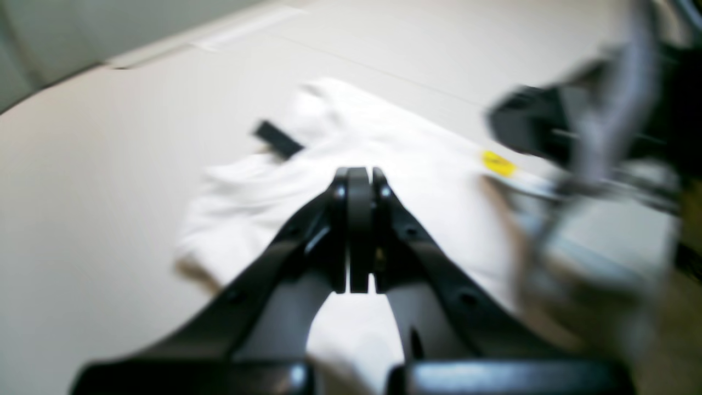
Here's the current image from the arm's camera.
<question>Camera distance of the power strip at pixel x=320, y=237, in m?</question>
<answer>power strip not visible</answer>
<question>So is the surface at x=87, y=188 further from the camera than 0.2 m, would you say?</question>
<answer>yes</answer>
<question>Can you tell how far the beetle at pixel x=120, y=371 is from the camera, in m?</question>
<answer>no beetle in this image</answer>
